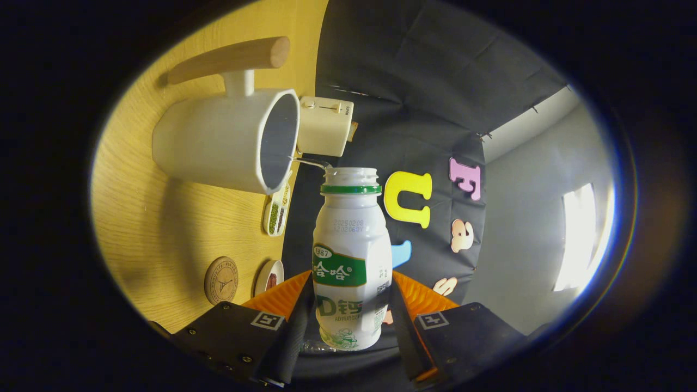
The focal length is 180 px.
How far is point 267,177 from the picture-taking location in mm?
139

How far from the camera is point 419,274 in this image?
91.2 cm

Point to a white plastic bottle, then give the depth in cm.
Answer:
[351, 256], 10.1 cm

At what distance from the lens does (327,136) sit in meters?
0.52

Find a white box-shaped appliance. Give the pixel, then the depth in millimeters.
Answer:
(325, 125), 478 millimeters

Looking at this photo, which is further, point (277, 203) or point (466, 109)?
point (466, 109)

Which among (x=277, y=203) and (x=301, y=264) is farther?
(x=301, y=264)

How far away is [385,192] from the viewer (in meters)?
0.93

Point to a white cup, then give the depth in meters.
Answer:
(218, 141), 0.085 meters

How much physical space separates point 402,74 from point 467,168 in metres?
0.86

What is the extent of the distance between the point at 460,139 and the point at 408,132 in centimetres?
49.4

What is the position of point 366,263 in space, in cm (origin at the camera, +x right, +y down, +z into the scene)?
(0.9, 4.2, 10.2)

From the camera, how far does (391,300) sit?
114 millimetres

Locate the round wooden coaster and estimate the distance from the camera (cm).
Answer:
(221, 280), 19.1 cm

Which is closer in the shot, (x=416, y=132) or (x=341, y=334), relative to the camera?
(x=341, y=334)

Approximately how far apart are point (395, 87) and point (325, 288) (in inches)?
46.45

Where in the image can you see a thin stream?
(308, 161)

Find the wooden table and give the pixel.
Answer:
(158, 218)

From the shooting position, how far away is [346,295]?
0.335 ft

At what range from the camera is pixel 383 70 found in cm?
70.8

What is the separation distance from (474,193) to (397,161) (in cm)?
67.1

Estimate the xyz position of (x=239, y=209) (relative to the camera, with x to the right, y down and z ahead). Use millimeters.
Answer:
(-203, 13, 278)

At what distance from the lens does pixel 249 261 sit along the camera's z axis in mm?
330
